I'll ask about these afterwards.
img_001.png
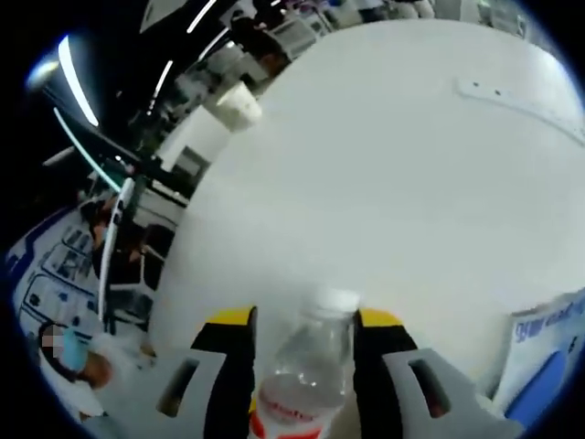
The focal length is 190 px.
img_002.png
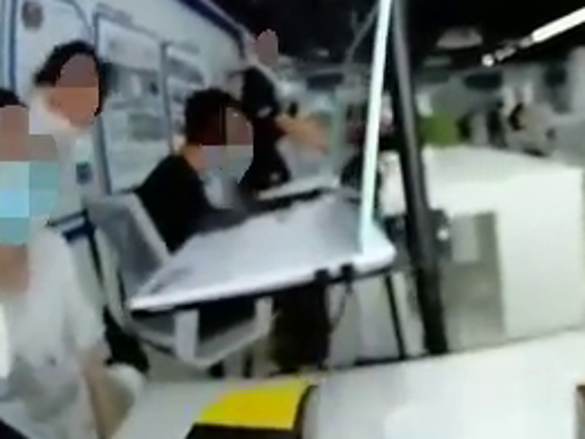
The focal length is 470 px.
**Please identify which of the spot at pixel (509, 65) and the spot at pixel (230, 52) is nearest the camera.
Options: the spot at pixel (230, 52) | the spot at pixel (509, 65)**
the spot at pixel (509, 65)

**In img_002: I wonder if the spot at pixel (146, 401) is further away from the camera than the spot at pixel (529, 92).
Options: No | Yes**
No

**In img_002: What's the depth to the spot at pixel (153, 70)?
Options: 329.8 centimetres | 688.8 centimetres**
329.8 centimetres

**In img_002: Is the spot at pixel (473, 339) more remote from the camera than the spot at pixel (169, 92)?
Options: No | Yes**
No

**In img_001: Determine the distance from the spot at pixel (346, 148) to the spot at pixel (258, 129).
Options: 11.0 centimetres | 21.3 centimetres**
21.3 centimetres

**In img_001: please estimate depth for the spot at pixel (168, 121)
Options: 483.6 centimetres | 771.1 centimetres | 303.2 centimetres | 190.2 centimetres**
303.2 centimetres

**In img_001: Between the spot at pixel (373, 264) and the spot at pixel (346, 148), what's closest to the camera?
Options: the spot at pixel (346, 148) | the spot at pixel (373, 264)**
the spot at pixel (373, 264)

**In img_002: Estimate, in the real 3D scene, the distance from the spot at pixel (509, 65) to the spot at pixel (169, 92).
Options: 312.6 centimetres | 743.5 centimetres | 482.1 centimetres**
312.6 centimetres

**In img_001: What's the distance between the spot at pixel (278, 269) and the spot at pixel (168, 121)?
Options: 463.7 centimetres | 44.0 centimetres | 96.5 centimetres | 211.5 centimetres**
463.7 centimetres

